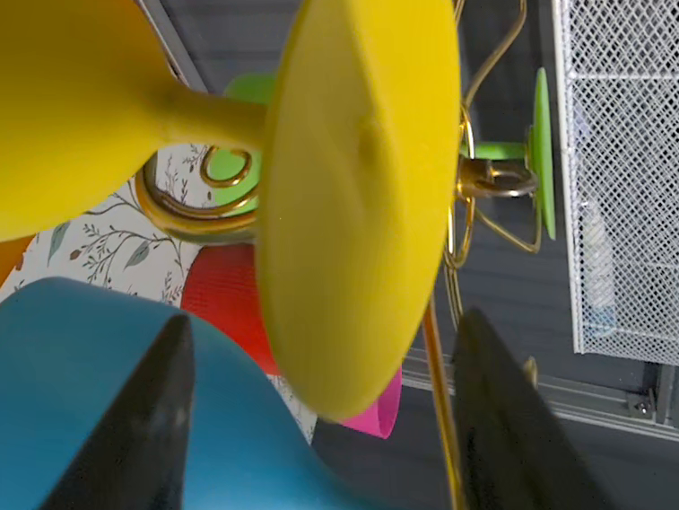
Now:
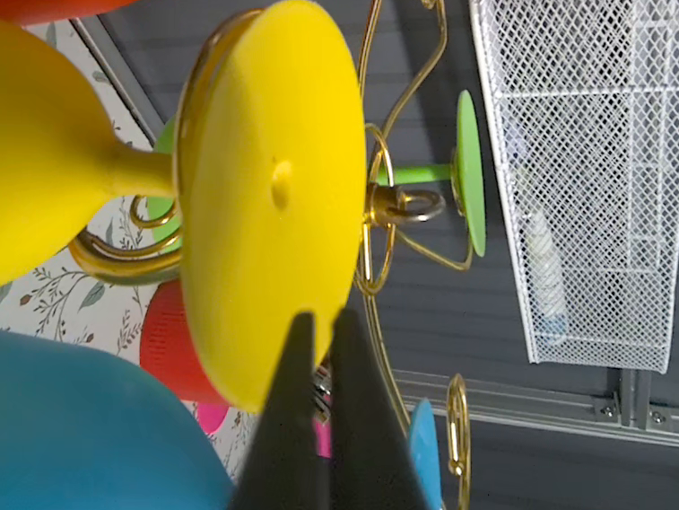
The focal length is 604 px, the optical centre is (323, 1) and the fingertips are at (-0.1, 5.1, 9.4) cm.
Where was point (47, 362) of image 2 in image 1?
[122, 312]
